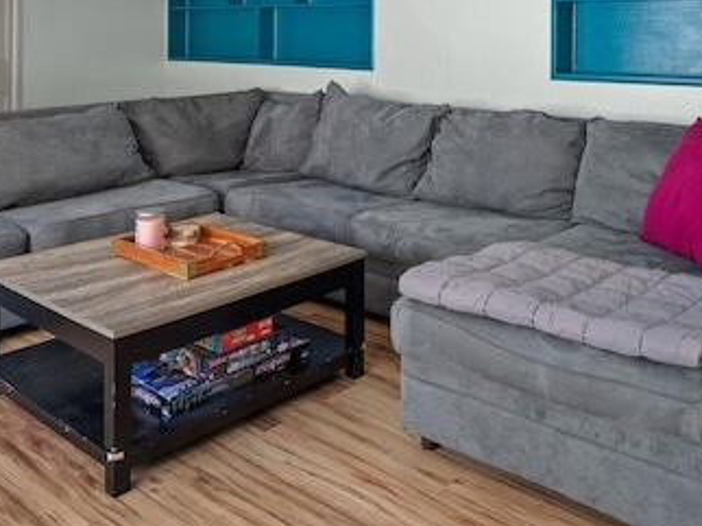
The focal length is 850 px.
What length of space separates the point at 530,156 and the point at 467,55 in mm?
1080

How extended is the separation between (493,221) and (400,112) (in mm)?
1038

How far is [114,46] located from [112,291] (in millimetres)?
4139

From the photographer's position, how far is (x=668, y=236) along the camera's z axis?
2829 millimetres

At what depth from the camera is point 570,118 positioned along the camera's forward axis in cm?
374

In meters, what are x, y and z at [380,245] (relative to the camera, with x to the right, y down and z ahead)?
(0.13, -0.08, 3.56)

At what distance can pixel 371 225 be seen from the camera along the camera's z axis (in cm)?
363

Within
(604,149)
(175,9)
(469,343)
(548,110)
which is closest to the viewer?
(469,343)

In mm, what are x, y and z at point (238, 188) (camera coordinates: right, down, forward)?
(-543, -374, 4312)

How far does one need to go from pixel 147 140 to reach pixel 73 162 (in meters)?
0.55

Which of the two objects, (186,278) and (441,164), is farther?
(441,164)

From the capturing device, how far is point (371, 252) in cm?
361

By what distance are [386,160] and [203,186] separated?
3.11 feet

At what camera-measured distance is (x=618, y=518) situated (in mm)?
2087

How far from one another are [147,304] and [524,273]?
1092mm

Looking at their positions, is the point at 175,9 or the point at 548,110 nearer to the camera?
the point at 548,110

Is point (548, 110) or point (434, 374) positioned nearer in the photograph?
point (434, 374)

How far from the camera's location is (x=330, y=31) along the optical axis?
5.43 m

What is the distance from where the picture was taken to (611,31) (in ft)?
12.8

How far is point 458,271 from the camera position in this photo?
2.47 m

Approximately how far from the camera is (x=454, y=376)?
94.8 inches

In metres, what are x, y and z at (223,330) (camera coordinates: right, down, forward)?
(-0.37, 0.20, 2.66)

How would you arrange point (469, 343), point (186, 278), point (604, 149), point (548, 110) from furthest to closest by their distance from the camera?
1. point (548, 110)
2. point (604, 149)
3. point (186, 278)
4. point (469, 343)
